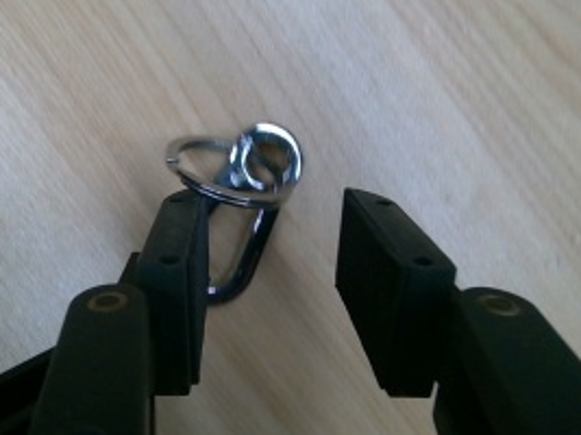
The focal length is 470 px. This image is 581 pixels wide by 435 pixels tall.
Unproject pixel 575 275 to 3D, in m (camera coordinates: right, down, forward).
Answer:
(0.082, 0.017, 0.146)

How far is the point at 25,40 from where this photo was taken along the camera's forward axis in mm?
106

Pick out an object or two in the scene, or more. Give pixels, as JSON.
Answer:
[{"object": "metal key ring clip", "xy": [238, 183]}]

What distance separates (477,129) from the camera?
136 mm

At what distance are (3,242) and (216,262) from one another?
0.053m

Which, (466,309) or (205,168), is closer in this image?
(466,309)

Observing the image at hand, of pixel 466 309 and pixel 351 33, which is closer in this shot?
pixel 466 309

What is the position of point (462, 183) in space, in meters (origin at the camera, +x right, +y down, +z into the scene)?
(0.047, -0.009, 0.136)

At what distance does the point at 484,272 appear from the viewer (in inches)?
5.48

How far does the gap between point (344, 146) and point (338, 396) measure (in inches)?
2.67

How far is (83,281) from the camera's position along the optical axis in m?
0.114

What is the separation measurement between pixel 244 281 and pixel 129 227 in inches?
1.28

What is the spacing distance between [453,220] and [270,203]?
52mm

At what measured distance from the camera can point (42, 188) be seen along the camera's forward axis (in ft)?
0.359

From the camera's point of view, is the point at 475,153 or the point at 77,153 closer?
the point at 77,153

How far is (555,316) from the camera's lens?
0.146m

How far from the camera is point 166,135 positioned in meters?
0.116

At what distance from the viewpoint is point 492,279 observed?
0.460 feet
